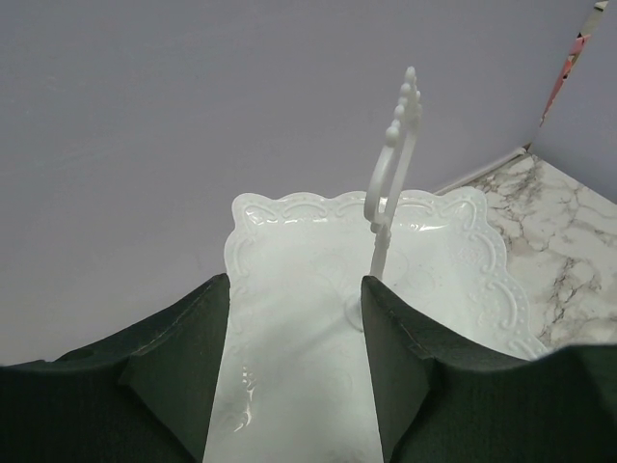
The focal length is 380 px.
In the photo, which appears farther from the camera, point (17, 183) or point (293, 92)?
point (293, 92)

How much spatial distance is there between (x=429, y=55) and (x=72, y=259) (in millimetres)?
441

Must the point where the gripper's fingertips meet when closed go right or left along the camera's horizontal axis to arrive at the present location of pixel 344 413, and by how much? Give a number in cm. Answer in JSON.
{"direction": "right", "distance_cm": 2.0}

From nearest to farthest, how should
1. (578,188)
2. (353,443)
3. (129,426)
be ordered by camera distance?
(129,426) < (353,443) < (578,188)

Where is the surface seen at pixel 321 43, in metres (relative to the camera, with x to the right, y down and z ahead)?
(0.009, -0.180, 0.352)

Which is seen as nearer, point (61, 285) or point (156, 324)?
point (156, 324)

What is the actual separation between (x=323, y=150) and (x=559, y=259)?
380 millimetres

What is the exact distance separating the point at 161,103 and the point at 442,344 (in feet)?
0.976

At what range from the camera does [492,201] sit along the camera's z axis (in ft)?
2.023

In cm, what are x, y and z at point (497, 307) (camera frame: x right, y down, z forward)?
(9.0, 3.4, 18.2)

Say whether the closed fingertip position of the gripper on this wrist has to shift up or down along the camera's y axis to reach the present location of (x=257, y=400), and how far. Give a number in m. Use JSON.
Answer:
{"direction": "down", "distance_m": 0.049}

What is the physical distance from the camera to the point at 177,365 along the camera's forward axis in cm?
9.1

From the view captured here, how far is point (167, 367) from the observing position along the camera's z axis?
84 mm

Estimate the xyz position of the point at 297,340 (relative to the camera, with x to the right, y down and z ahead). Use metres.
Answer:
(-0.007, 0.048, 0.174)

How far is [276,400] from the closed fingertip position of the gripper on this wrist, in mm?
50

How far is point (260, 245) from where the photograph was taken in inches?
8.23

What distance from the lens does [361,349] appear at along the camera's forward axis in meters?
0.173

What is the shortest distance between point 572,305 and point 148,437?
1.834 ft

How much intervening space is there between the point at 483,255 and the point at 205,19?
25.7 cm

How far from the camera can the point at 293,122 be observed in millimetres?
390

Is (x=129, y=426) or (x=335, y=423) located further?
(x=335, y=423)

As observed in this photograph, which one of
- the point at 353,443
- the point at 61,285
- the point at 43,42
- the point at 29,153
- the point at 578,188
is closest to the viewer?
the point at 353,443

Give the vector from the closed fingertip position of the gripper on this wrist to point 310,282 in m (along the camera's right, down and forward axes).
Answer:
(0.006, 0.005, 0.047)

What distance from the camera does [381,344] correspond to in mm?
107

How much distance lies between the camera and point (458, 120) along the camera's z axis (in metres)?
0.561

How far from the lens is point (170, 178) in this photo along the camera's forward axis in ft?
1.147

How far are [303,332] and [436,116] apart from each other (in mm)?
442
